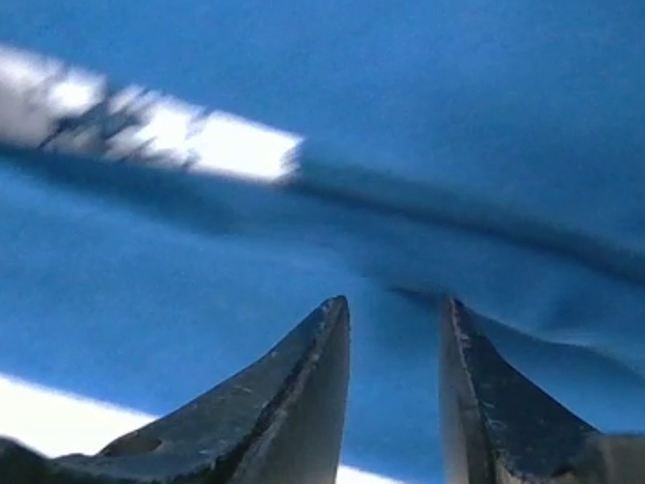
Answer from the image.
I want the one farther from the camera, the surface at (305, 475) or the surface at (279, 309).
surface at (279, 309)
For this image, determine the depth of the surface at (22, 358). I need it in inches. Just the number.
7.6
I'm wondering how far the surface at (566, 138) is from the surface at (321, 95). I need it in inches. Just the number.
2.0
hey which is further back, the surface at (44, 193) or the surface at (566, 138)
surface at (44, 193)
